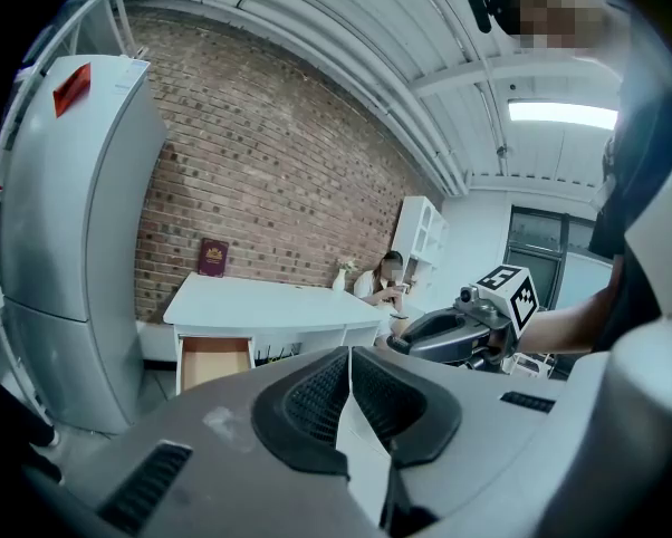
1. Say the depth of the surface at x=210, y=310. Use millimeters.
599 mm
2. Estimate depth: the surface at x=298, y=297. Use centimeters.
110.0 cm
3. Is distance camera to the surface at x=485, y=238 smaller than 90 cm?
no
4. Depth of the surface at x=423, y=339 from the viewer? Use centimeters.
18.2 cm
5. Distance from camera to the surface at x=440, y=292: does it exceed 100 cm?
yes
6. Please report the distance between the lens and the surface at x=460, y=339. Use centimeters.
15.7 cm
